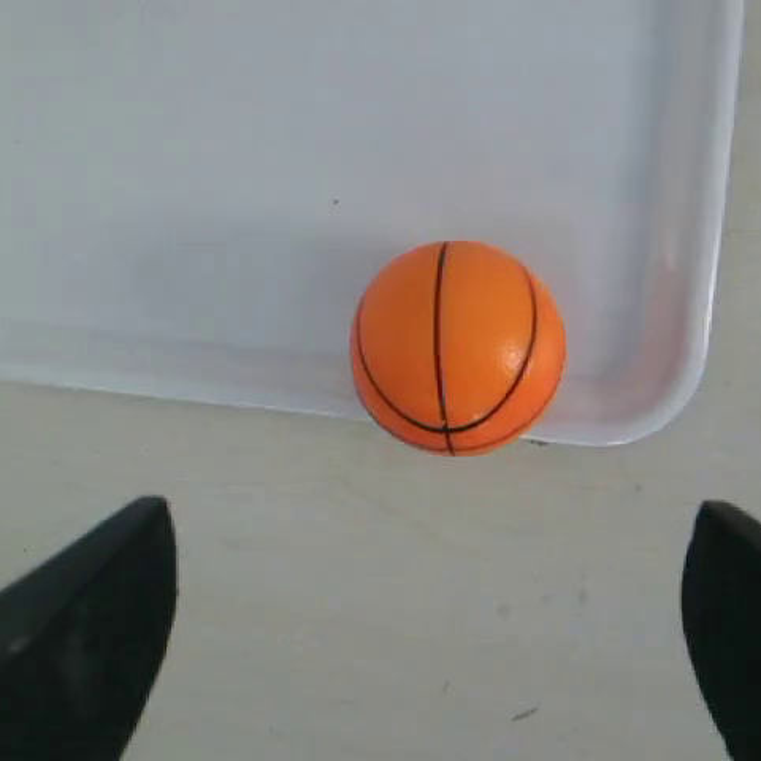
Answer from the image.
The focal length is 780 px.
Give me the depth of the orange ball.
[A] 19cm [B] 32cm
[A]
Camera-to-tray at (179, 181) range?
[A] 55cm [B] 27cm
[B]
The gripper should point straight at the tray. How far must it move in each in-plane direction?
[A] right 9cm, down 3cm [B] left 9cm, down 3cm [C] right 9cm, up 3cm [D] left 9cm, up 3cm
[D]
